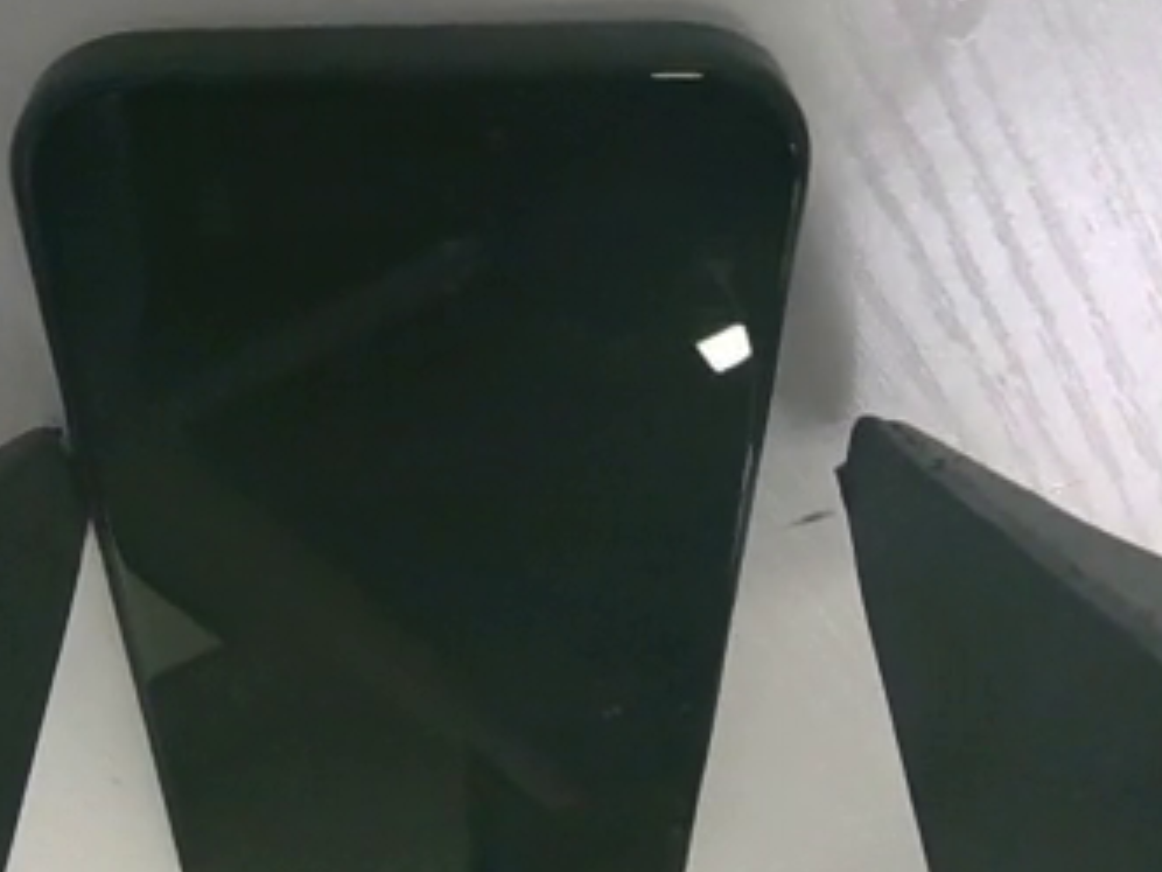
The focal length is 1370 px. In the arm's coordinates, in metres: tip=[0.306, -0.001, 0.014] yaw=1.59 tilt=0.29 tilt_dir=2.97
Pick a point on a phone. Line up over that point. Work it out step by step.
Phone: pixel (414, 306)
Going straight down, the gripper lands at: (463, 448)
Error right in the picture ~ -0.005 m
Error up in the picture ~ 0.022 m
Picture right, in the arm's axes = (cos(yaw), sin(yaw)) = (cos(1.59), sin(1.59)) = (-0.019, 1.000)
Picture up, in the arm's axes = (-sin(yaw), cos(yaw)) = (-1.000, -0.019)
Move = error right * picture right + error up * picture up = -0.005 * (-0.019, 1.000) + 0.022 * (-1.000, -0.019) = (-0.022, -0.005) m
Goal = tip + move = (0.306, -0.001) + (-0.022, -0.005) = (0.284, -0.006) m
Distance to move = sqrt((-0.022)**2 + (-0.005)**2) = 0.023 m
Already lined up (within 0.02 m)? 0.023 >= 0.02, so no
